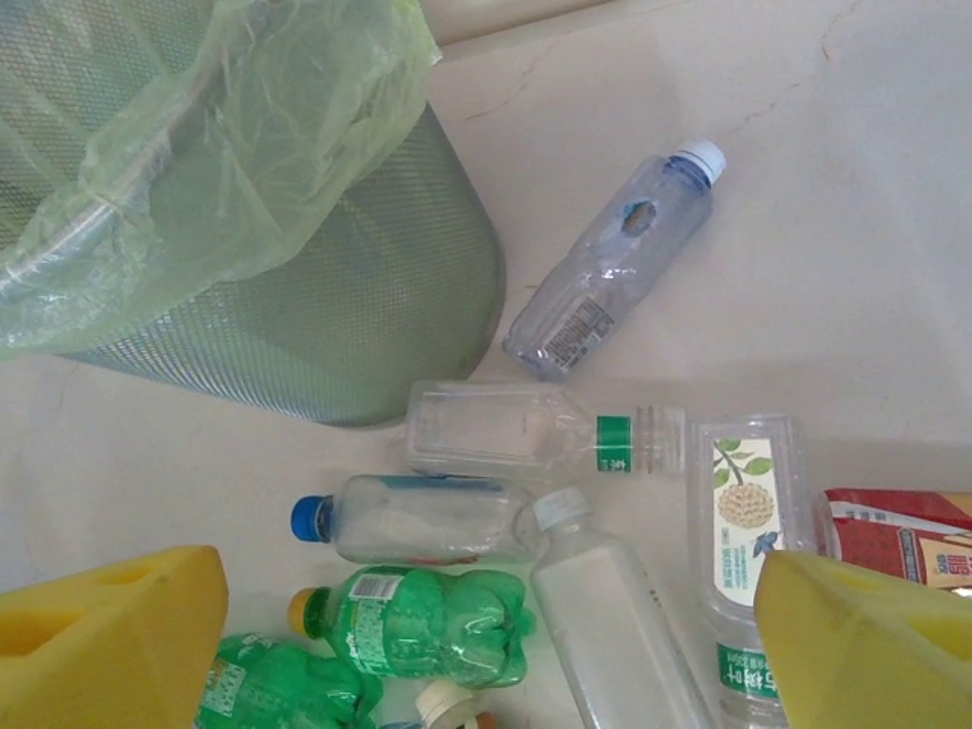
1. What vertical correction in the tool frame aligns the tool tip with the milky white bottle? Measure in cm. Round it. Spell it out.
Eighteen centimetres down.
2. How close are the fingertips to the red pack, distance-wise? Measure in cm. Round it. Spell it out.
Twenty-six centimetres.
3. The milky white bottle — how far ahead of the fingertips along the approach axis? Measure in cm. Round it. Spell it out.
Fourteen centimetres.
